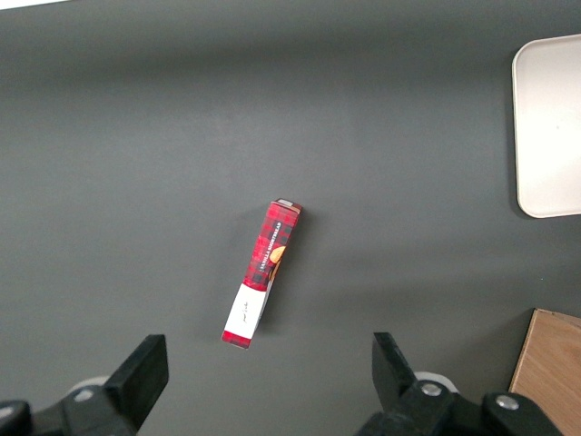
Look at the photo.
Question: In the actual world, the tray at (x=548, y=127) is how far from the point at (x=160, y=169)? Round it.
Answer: 61 cm

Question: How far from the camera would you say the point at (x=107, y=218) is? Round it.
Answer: 57 cm

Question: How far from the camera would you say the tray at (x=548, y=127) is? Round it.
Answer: 54 cm

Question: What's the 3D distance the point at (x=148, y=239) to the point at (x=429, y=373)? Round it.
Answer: 50 cm

